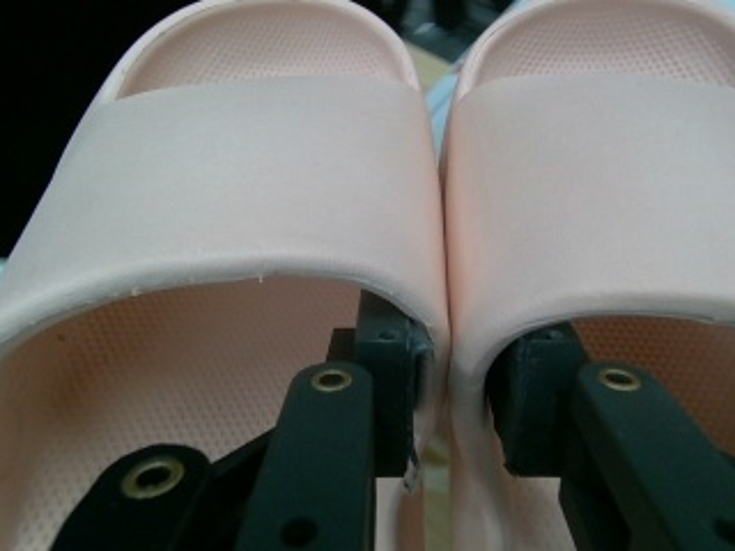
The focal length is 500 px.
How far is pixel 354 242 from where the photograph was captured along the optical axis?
3.18 inches

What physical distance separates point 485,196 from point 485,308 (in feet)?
0.081

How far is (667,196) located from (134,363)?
131 millimetres

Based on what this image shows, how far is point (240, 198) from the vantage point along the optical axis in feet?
0.273

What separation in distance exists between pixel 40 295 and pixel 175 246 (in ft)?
0.068

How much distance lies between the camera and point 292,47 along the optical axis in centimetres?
16.3

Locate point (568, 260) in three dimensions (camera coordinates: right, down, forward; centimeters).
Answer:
(3.1, -0.2, 7.4)

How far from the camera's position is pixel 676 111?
90 mm

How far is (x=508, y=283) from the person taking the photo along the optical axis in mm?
78

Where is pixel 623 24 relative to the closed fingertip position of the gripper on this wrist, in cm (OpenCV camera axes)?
(5.2, -7.5, 1.9)

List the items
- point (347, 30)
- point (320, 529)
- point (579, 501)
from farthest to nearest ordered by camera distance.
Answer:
point (347, 30) → point (579, 501) → point (320, 529)

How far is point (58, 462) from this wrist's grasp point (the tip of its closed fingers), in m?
0.091

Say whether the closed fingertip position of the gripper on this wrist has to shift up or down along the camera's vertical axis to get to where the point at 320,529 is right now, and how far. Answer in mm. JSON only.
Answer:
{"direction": "down", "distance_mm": 17}

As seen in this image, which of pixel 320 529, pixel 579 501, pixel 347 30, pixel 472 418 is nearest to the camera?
pixel 320 529

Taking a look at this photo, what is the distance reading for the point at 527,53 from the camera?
138mm

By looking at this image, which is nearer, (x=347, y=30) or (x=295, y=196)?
(x=295, y=196)

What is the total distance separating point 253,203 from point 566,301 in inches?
2.01

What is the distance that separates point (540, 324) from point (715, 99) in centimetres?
6.3

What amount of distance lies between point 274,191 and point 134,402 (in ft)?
0.261

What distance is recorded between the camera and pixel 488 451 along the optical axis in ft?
0.295

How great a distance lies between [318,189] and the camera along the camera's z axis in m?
0.086

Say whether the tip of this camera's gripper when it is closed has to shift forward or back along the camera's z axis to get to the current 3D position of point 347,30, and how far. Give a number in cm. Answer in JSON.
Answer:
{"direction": "forward", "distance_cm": 4.7}

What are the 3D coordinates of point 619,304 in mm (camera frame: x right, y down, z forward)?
(36, 4, 68)

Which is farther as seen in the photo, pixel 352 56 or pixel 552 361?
pixel 352 56

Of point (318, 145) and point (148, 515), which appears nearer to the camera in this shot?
point (148, 515)

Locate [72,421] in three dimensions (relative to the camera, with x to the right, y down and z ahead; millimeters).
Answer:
(-68, 34, 120)

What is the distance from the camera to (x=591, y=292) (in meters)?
0.069
